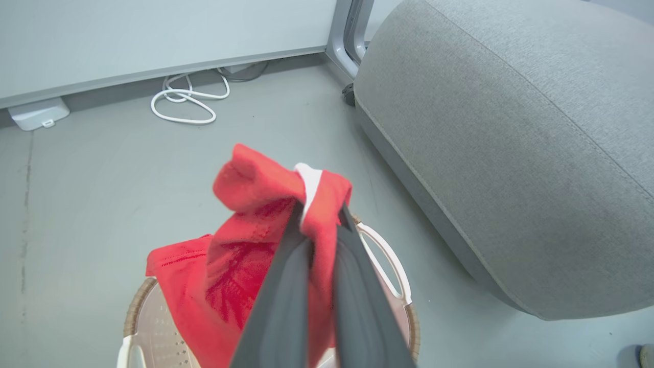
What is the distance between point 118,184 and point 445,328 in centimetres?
66.0

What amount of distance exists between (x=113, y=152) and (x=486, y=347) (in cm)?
80.5

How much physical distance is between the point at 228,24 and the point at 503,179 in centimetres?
60.5

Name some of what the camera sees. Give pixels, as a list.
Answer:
- cloth (245, 184)
- basket (394, 266)

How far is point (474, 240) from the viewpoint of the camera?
0.391 m

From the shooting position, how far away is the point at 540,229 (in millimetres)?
302

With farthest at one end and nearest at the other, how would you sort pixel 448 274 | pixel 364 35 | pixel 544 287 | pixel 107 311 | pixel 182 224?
1. pixel 364 35
2. pixel 448 274
3. pixel 182 224
4. pixel 107 311
5. pixel 544 287

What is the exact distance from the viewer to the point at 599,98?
275 millimetres

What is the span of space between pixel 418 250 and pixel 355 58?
1.865ft

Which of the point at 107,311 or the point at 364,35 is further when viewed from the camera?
the point at 364,35

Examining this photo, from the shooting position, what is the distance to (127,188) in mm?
461

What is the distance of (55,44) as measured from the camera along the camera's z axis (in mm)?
408

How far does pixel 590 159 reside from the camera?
259 mm

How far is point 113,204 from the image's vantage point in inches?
17.34

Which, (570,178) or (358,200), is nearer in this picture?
(570,178)

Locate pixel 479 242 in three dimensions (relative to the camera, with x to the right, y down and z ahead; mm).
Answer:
(238, 103, 383)

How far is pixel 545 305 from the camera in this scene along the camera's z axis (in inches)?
12.95

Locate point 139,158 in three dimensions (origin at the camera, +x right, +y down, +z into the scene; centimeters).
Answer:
(-38.2, -3.7, 50.0)
